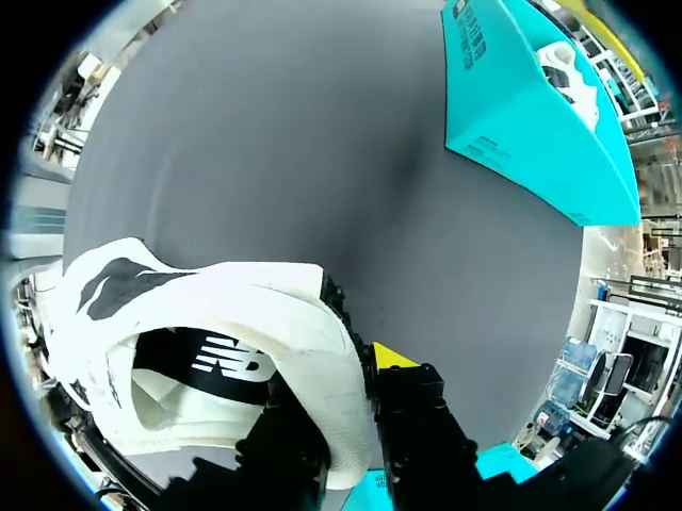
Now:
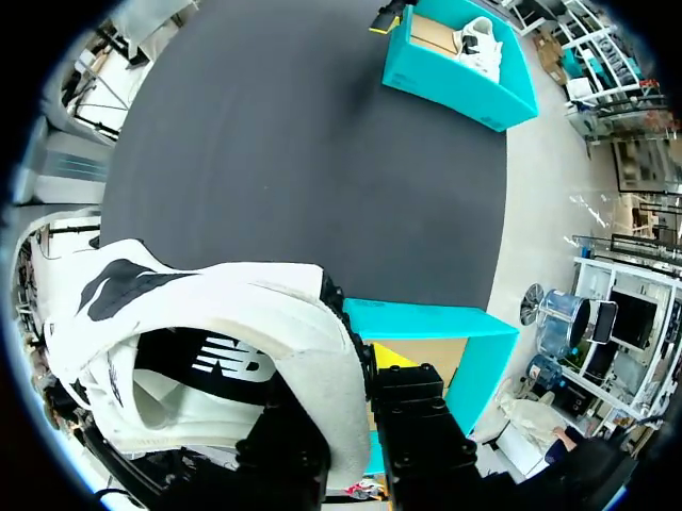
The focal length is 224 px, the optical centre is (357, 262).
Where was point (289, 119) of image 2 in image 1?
[265, 232]
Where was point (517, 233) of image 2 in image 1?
hidden
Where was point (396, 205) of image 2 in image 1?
[448, 382]
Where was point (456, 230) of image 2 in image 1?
[512, 385]
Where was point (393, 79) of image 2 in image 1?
[472, 144]
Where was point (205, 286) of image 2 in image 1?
on the gripper
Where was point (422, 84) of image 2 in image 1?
[519, 164]
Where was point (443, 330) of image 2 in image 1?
out of view
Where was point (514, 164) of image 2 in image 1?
hidden
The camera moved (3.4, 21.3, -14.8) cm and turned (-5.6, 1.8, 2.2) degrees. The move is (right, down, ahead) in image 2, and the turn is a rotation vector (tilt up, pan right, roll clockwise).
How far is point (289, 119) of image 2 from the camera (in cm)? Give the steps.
Match in image 1: (265, 232)
Lens distortion: too large to triangulate
Depth by eye ≈ 32.7 cm
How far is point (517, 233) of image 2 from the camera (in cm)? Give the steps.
Match in image 1: hidden, so can't triangulate
Depth by eye ≈ 136.8 cm
